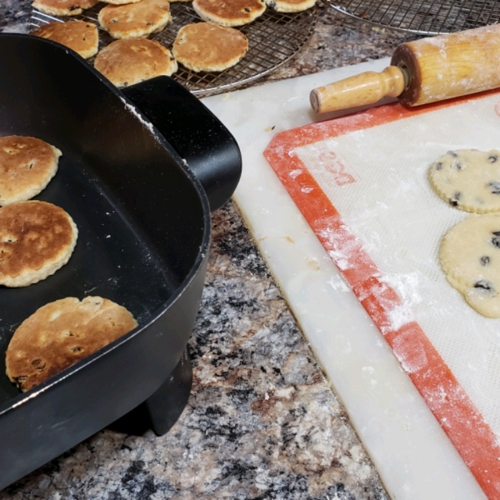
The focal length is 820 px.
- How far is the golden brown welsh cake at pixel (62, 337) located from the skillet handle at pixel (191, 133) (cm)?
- 15.1 cm
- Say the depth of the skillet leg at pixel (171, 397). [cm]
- 47.6 cm
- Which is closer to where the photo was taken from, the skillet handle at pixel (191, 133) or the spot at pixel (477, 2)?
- the skillet handle at pixel (191, 133)
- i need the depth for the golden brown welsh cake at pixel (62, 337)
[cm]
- 48.1 cm
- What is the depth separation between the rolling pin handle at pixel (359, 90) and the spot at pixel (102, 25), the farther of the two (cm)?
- 11.1 cm
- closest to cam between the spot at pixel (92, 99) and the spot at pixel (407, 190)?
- the spot at pixel (92, 99)
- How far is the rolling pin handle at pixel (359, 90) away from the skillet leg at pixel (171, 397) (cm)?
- 30.8 cm
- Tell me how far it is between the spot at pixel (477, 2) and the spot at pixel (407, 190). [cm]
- 30.4 cm
